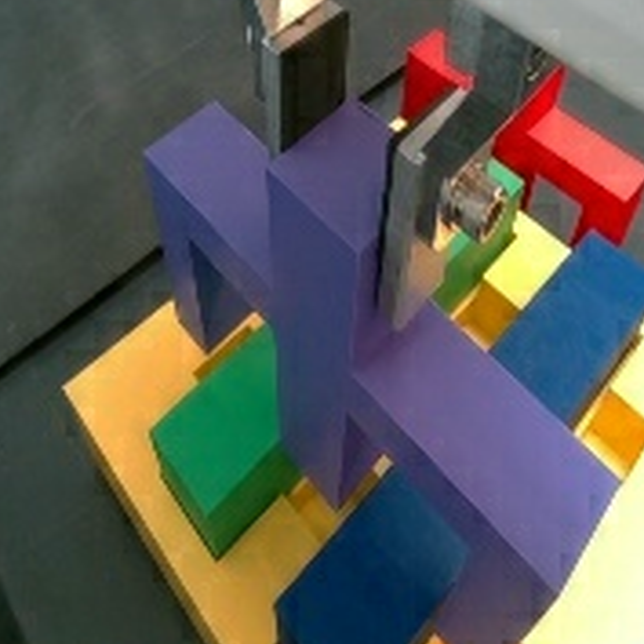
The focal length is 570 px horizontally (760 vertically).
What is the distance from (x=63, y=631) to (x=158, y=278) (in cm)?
17.0

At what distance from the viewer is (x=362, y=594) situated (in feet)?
0.596

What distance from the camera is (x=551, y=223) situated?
0.394 metres

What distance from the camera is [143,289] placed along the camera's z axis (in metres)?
0.362

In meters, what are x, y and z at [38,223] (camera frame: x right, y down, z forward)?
(-0.166, -0.043, 0.331)

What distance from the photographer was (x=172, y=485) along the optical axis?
0.220m

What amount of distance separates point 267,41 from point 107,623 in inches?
8.48

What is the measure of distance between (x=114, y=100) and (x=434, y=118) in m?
0.292

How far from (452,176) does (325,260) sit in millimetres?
36

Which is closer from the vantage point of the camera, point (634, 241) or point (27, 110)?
point (27, 110)

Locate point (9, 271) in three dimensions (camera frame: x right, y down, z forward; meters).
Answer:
(-0.179, -0.022, 0.323)

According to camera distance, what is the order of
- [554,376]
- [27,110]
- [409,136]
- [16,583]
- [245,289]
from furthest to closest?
[27,110] → [16,583] → [554,376] → [245,289] → [409,136]

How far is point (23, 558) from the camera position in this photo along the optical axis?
0.891ft

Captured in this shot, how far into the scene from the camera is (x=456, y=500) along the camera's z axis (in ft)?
0.457

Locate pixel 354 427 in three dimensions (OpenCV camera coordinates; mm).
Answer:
(10, 24, 172)

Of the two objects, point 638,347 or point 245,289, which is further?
point 638,347

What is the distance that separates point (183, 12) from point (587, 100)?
0.320 m

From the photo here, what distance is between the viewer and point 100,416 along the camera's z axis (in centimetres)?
24.9

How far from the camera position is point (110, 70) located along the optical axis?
0.353 metres

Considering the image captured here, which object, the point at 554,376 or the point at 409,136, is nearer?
the point at 409,136

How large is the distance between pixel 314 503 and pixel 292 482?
27 millimetres

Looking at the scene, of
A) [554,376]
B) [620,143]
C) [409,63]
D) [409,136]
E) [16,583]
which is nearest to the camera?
[409,136]

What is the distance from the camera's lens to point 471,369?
15.2 cm
